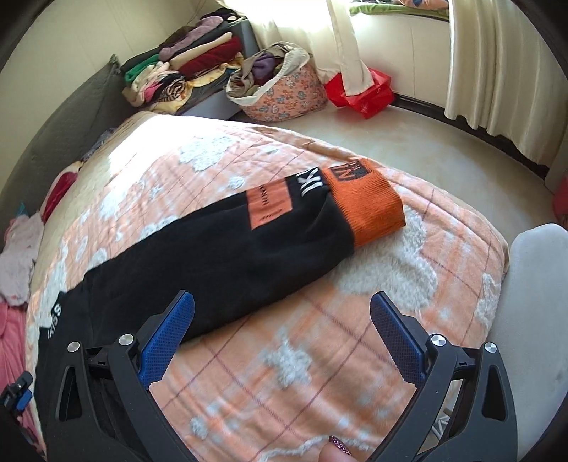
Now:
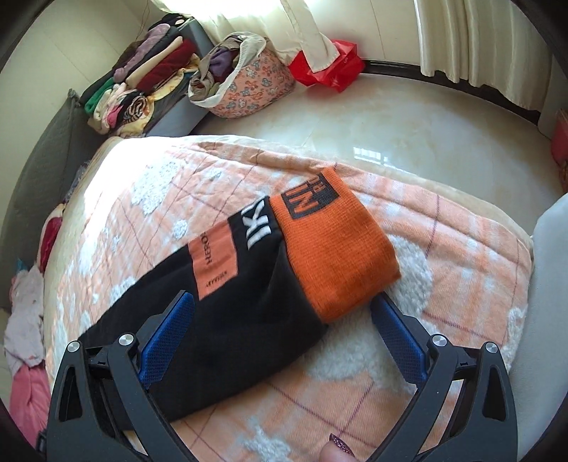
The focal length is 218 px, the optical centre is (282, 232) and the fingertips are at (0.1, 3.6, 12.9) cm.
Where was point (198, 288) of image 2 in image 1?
[252, 221]
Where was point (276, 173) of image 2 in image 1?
[322, 157]
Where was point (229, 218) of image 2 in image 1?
[285, 178]
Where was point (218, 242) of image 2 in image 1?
[275, 192]
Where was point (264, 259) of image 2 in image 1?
[315, 201]
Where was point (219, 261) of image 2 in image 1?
[274, 203]
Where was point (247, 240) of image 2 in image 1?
[302, 190]
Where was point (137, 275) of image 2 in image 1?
[183, 213]
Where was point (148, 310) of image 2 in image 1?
[192, 238]
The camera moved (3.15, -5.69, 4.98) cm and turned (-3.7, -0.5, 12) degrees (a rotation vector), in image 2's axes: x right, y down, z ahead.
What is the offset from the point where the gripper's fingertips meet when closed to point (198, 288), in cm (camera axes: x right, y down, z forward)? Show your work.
In image 1: (252, 221)
Lens distortion: small
Without the rotation = (252, 221) rotated by (3.7, 0.5, -12) degrees = (251, 213)
Parallax in y = 213 - 288 = -75 px
Pixels from centre = 213 - 232 = -19 px
Depth = (focal length · move down - pixels from centre · move ahead) / parallax = (218 · (-5.69) - (-19) · 4.98) / (-75) = (-1240.42 - (-94.62)) / (-75) = -1145.8 / (-75) = 15.3 cm
Right of the camera ≈ -6.3 cm
Down from the camera ≈ 4.2 cm
Offset = (right, down, depth) - fingertips = (-6.3, 4.2, 15.3) - (0.1, 3.6, 12.9) = (-6.4, 0.6, 2.4) cm
Would the fingertips close on that exact spot? no
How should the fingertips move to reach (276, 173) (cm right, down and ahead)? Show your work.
In image 1: (322, 157)
Lens distortion: too large to triangulate
Estimated depth ≈ 17.1 cm
Right of the camera ≈ -0.5 cm
Down from the camera ≈ -4.8 cm
Offset = (right, down, depth) - fingertips = (-0.5, -4.8, 17.1) - (0.1, 3.6, 12.9) = (-0.6, -8.4, 4.2) cm
Would the fingertips close on that exact spot? no
